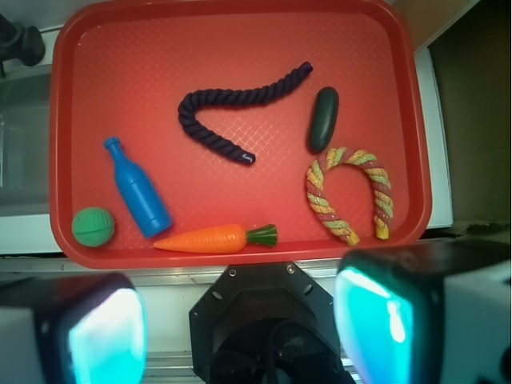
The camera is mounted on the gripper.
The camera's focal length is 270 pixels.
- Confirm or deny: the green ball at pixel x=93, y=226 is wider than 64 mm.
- No.
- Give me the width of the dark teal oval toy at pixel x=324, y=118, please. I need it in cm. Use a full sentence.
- Side to side, the width of the dark teal oval toy at pixel x=324, y=118 is about 2.4 cm.
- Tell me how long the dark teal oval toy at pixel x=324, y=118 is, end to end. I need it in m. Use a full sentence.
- The actual length of the dark teal oval toy at pixel x=324, y=118 is close to 0.067 m.
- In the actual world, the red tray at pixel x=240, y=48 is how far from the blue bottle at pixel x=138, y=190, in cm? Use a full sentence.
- Between the red tray at pixel x=240, y=48 and the blue bottle at pixel x=138, y=190, the distance is 18.1 cm.
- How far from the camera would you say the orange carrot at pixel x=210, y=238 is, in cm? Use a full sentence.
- From the viewpoint of this photo, the orange carrot at pixel x=210, y=238 is 24.9 cm away.
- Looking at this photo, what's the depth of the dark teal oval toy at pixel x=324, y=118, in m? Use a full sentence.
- Along the camera's viewing axis, the dark teal oval toy at pixel x=324, y=118 is 0.254 m out.
